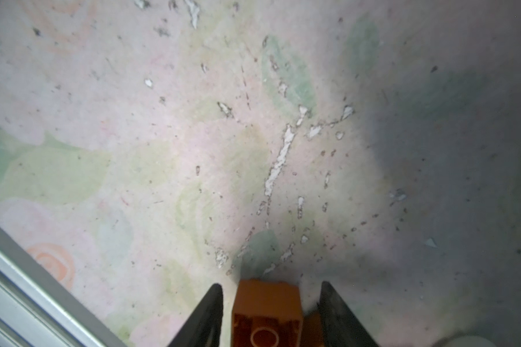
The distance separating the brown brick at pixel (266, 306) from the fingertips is 6 mm.
